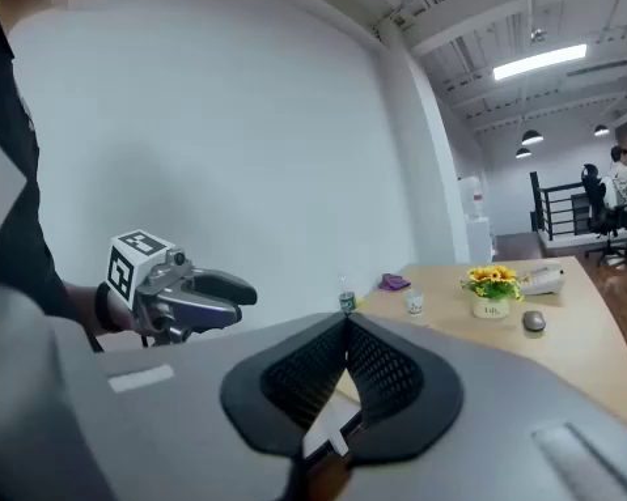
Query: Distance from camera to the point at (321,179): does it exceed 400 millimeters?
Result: yes
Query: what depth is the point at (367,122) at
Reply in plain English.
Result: I'd estimate 1071 millimeters.
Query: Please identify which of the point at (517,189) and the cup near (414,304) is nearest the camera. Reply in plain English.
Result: The cup near (414,304) is nearer.
